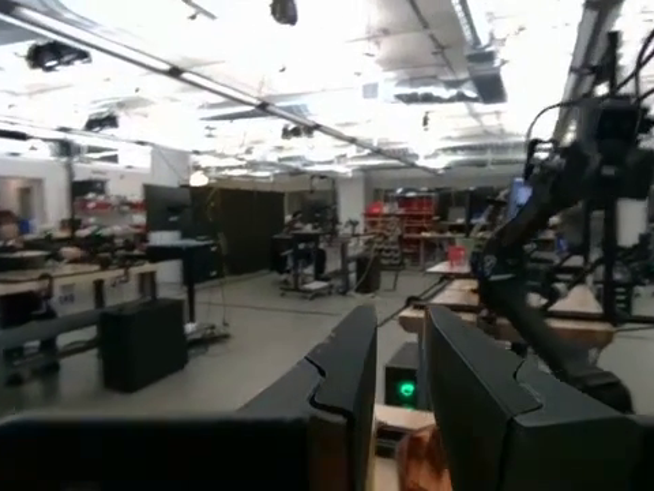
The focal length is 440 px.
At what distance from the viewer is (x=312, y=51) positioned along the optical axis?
15.474 ft

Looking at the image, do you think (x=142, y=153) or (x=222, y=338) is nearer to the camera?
(x=222, y=338)

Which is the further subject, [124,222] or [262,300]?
[262,300]

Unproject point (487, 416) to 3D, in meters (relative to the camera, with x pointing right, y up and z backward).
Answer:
(0.024, -0.026, -0.064)

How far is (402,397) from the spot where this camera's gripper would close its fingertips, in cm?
252.2

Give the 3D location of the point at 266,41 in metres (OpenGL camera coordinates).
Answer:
(-0.597, 2.034, -4.477)

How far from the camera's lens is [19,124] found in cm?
551.2

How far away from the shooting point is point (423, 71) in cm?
505.8

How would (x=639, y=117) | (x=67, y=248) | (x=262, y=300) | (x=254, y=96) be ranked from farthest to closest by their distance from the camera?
(x=262, y=300) > (x=254, y=96) > (x=67, y=248) > (x=639, y=117)

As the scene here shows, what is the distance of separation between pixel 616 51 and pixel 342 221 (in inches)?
184.44

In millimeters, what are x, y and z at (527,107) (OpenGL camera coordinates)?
(2398, 1653, -5065)

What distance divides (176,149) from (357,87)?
7.903 ft

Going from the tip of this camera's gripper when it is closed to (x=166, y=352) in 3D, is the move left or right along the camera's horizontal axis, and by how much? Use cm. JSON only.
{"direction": "left", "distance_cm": 134.1}

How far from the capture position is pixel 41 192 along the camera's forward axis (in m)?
5.527

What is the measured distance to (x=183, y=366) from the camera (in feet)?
12.718

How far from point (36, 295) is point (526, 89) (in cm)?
516.2

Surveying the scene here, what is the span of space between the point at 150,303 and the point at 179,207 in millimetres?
1857

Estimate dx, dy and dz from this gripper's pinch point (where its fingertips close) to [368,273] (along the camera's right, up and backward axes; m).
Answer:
(0.563, -0.366, -5.978)

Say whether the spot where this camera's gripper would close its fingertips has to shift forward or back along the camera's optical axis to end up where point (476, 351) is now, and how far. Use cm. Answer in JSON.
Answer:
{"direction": "back", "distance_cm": 3.2}

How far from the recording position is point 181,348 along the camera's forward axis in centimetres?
389.9

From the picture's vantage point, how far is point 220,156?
593.0cm

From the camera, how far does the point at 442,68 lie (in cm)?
496.3

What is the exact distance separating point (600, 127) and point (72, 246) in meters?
4.572

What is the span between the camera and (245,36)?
4.361 meters

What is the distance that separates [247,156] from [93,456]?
240.97 inches

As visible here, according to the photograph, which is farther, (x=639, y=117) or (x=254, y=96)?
(x=254, y=96)

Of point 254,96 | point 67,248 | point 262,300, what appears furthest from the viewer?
point 262,300
